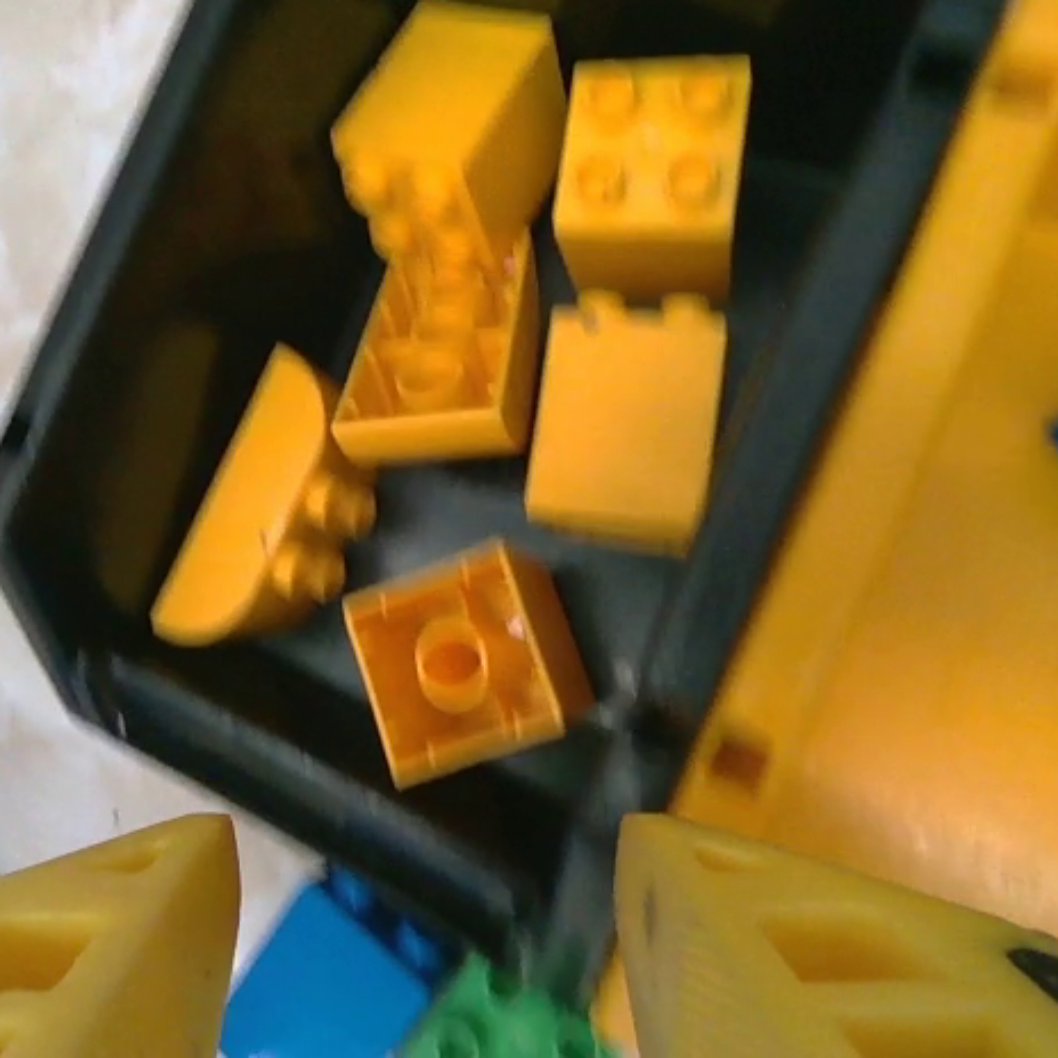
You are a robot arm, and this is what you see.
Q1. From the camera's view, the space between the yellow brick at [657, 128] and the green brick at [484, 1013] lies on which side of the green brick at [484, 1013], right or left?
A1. Right.

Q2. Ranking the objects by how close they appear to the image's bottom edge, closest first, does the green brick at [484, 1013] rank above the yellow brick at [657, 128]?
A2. Yes.

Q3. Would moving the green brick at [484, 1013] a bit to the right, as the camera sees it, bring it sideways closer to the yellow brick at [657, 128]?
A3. Yes.

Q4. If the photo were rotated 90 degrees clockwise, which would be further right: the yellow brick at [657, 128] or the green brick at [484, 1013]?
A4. The yellow brick.

